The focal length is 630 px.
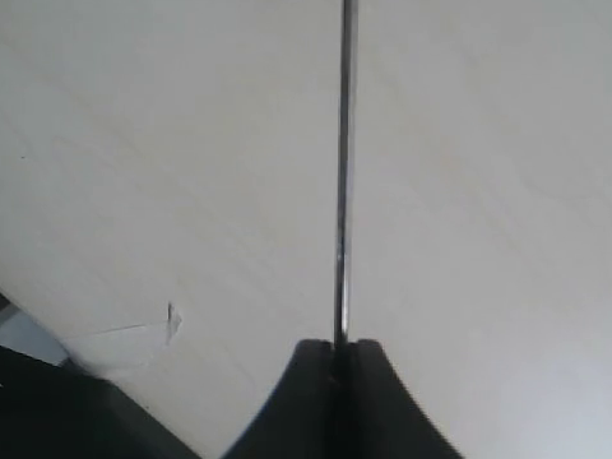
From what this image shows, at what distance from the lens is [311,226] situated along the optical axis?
0.269 m

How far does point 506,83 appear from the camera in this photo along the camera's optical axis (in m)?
0.268

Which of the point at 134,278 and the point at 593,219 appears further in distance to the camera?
the point at 593,219

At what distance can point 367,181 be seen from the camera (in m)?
0.268

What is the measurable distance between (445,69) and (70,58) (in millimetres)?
150

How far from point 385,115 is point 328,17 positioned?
46 mm

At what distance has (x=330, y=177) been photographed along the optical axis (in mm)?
266

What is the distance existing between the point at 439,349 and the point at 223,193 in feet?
0.397

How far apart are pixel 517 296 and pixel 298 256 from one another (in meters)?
0.104

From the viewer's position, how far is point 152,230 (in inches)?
10.28

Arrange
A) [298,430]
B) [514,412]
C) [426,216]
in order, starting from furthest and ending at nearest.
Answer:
[514,412]
[426,216]
[298,430]

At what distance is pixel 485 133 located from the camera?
0.271m

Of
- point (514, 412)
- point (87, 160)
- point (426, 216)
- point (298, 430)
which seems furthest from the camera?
point (514, 412)

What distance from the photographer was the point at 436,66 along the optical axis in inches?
10.35

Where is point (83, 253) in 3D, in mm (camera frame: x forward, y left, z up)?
(259, 89, -9)

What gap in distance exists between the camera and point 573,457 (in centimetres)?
30.7

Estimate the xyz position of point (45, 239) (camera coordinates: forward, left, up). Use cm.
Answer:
(25.7, 10.3, -0.4)

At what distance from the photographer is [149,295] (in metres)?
0.266

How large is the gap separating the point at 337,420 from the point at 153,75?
0.182m

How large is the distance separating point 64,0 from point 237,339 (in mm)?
151

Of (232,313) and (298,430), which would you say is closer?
(298,430)

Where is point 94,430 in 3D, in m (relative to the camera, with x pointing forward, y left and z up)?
(0.266, 0.086, -0.082)

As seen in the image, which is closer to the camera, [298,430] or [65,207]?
[298,430]
